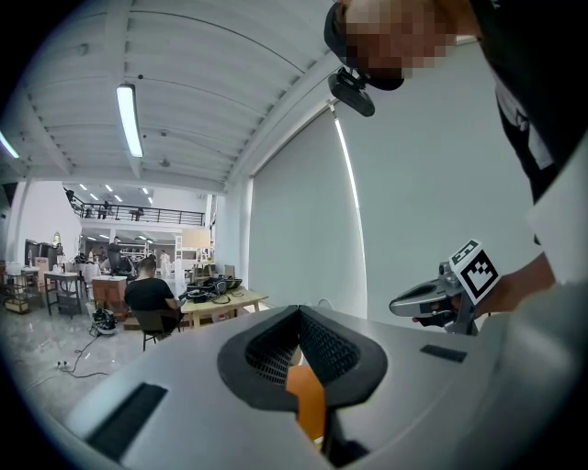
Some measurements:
Depth-wise, pixel x=257, y=155 exceeds pixel x=310, y=195 by 2.0 ft.
Between pixel x=275, y=254 and pixel x=322, y=275, the lens is nearest to pixel x=322, y=275.
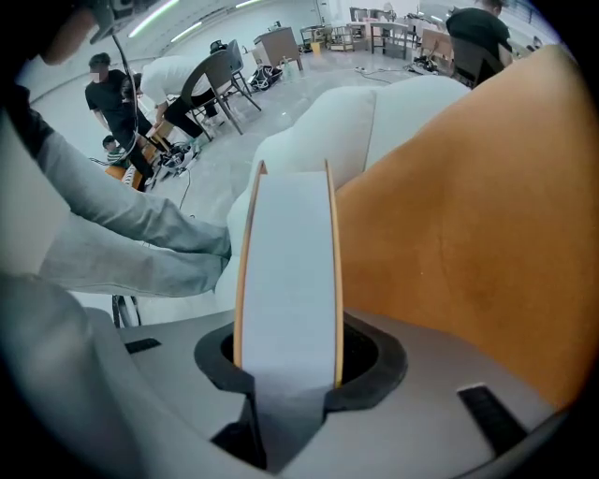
Depth-wise, pixel x=177, y=168 exceeds pixel x=227, y=244 by 1.9 ft.
Between pixel x=217, y=115 and pixel x=359, y=159, the lens is nearest to pixel x=359, y=159.
